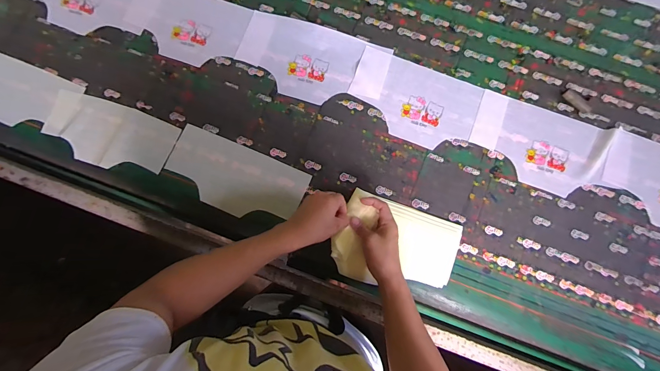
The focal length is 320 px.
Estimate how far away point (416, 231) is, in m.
0.56
